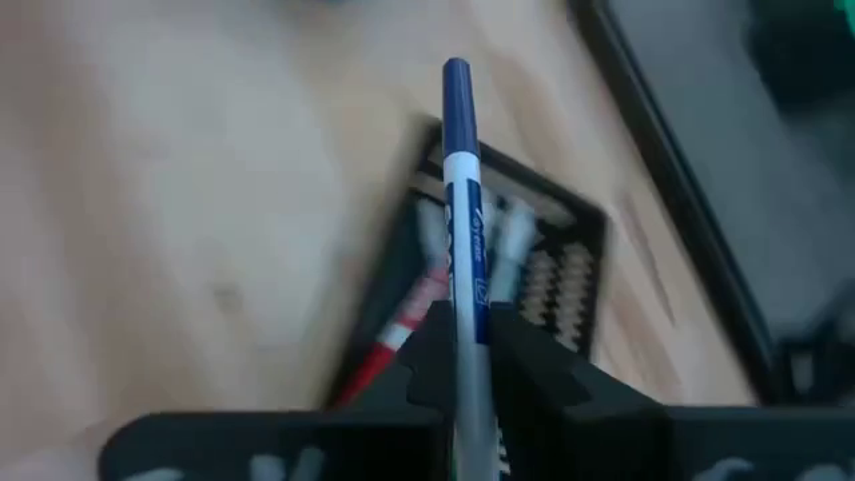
Image vertical correction to aim the jaws at the blue marker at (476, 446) - down
